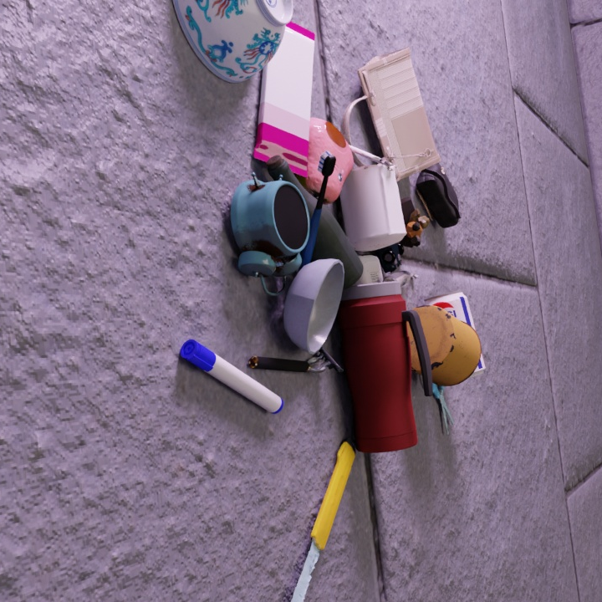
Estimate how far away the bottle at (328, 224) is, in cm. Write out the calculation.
Edges: (277, 155), (351, 285)
Physical span across the line of sight ≈ 16.9 cm
Span in the image = √((351 − 277)² + (285 − 155)²) = 150 px
Focal length ≈ 770 px
Distance = focal length × physical span / span in the image = 770 × 16.9 / 150 = 86.8 cm
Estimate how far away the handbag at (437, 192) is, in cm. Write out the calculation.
Edges: (422, 169), (455, 225)
Physical span across the line of sight ≈ 10.6 cm
Span in the image = √((455 − 422)² + (225 − 169)²) = 65 px
Distance = focal length × physical span / span in the image = 770 × 10.6 / 65 = 125.6 cm
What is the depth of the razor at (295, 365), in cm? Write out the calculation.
Edges: (247, 365), (342, 367)
Physical span across the line of sight ≈ 10.2 cm
Span in the image = √((342 − 247)² + (367 − 365)²) = 95 px
Distance = focal length × physical span / span in the image = 770 × 10.2 / 95 = 82.7 cm
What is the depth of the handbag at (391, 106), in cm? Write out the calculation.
Edges: (369, 60), (402, 179)
Physical span across the line of sight ≈ 17.7 cm
Span in the image = √((402 − 369)² + (179 − 60)²) = 123 px
Distance = focal length × physical span / span in the image = 770 × 17.7 / 123 = 110.8 cm
